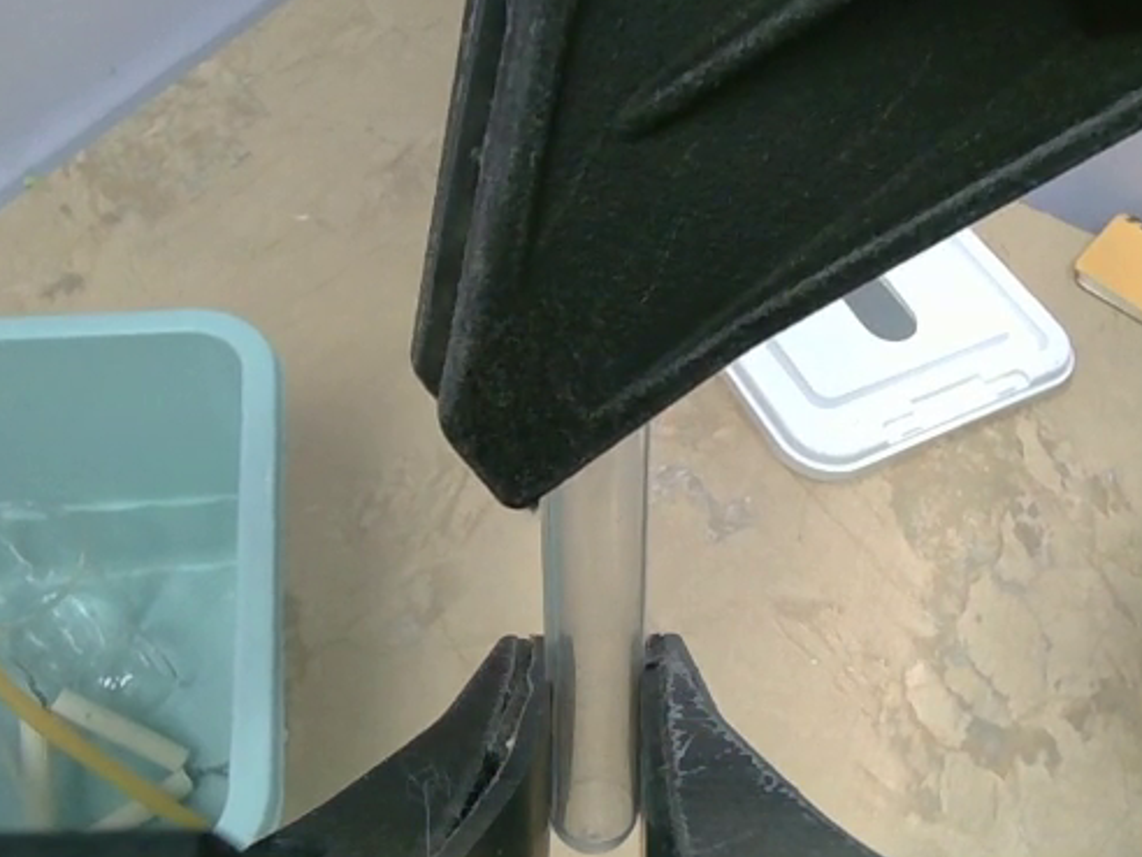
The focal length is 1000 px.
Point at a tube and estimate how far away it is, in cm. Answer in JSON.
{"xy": [593, 507], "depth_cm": 11.0}
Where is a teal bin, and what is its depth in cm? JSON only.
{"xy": [82, 414], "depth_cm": 38.7}
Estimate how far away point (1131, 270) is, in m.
0.666
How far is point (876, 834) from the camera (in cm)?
44.6
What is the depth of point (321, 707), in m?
0.442
